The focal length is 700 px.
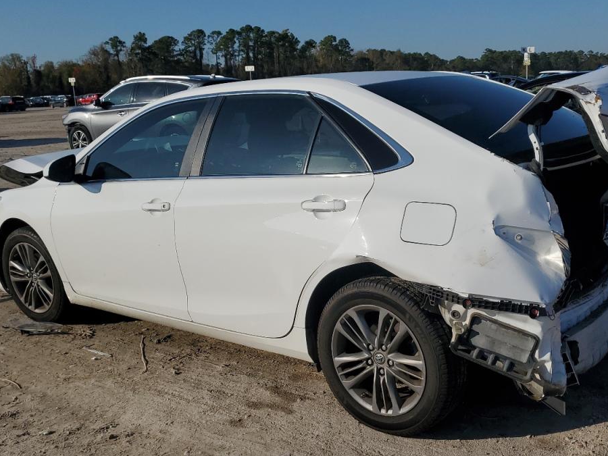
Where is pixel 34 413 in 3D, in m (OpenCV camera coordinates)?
(-1.53, 1.05, 3.98)

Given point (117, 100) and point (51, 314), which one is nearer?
point (51, 314)

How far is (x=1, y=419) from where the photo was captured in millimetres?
3925

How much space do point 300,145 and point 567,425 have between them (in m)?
2.02

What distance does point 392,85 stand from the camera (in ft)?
12.9

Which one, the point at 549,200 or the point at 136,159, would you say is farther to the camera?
the point at 136,159

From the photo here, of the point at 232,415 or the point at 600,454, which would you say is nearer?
the point at 600,454

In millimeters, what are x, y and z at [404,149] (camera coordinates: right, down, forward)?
(492, -380, 3395)

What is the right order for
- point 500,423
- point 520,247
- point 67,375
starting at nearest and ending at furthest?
point 520,247, point 500,423, point 67,375

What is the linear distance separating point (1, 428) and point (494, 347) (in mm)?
2662

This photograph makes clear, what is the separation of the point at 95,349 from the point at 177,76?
1167 cm

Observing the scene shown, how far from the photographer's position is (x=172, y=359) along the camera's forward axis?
15.2 ft

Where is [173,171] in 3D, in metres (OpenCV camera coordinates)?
(-0.80, -0.35, 4.36)

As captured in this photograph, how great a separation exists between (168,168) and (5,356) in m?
1.80

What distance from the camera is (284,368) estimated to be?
4.38m

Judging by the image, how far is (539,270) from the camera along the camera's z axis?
2948mm

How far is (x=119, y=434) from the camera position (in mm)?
3677

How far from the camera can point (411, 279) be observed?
3.19 metres

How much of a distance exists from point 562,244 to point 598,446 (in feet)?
3.42

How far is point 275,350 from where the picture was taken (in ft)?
12.8

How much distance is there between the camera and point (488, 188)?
3076mm

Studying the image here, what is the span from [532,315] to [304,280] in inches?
46.9

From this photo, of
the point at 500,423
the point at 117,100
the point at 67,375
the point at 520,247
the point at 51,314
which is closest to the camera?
the point at 520,247
